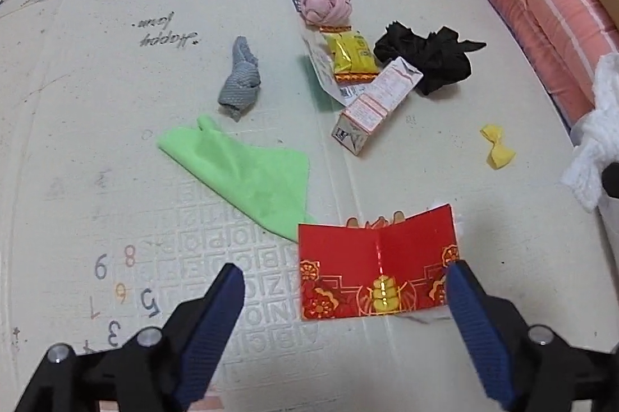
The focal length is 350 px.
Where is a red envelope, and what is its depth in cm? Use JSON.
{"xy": [379, 265], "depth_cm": 32.5}
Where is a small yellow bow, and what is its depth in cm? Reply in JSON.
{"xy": [498, 147], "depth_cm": 42.3}
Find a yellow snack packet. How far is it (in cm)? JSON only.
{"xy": [351, 58], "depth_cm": 40.7}
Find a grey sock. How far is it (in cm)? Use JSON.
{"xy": [242, 80], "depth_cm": 34.7}
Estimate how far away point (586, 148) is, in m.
0.146
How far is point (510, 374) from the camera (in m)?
0.066
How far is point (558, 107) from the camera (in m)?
0.514
